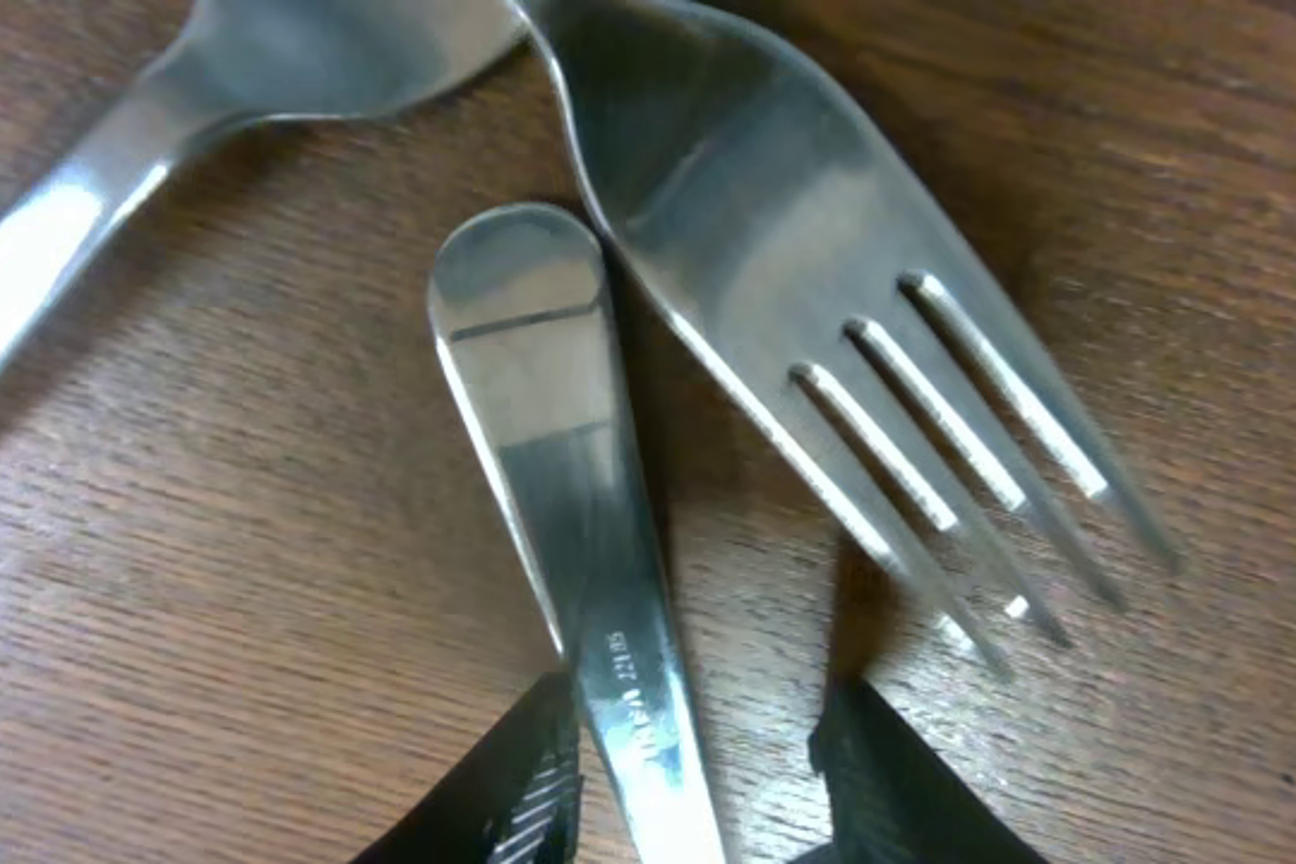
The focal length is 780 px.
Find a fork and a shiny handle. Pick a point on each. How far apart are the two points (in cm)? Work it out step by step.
Fork: at (817, 284), depth ≈ 7.8 cm
Shiny handle: at (8, 284), depth ≈ 8.6 cm
Difference in the image plane ≈ 8.9 cm
Depth difference = 8.6 − 7.8 = 0.8 cm
Straight-line distance = √(difference in the image plane² + depth difference²) = √(8.9² + 0.8²) = 8.9 cm
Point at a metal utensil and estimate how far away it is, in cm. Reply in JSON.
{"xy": [519, 303], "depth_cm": 8.0}
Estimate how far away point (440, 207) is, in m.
0.081
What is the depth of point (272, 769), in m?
0.107
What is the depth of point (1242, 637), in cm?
8.9
